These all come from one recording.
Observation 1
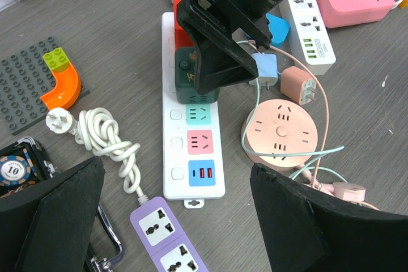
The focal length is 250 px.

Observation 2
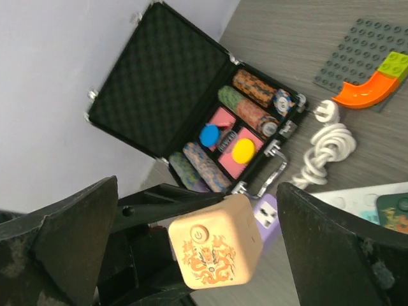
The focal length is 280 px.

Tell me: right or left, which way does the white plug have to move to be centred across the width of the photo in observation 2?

Left.

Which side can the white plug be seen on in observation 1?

Left.

